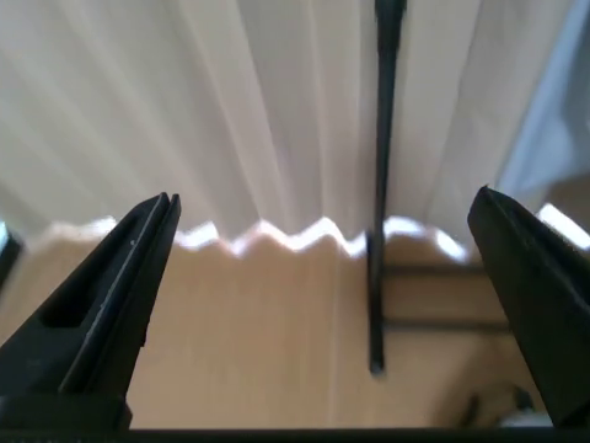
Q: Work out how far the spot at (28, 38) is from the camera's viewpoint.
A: around 22.1 in
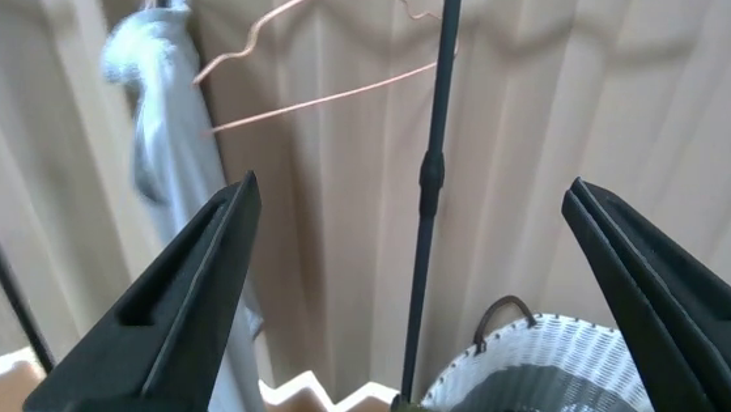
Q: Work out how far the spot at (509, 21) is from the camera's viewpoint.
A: around 22.3 in
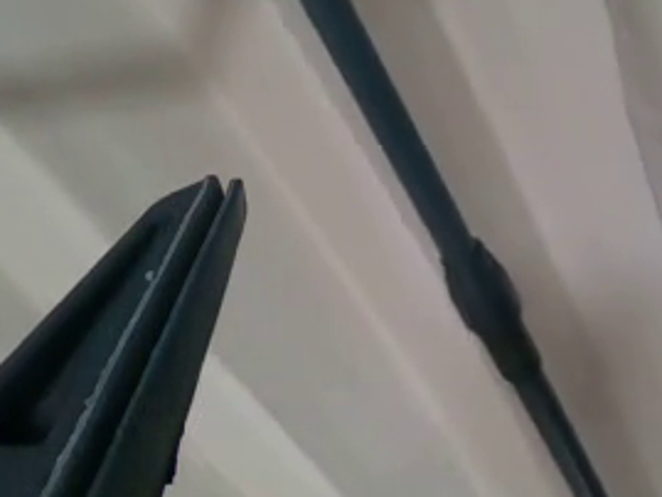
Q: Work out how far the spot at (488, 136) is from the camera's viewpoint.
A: around 18.9 in
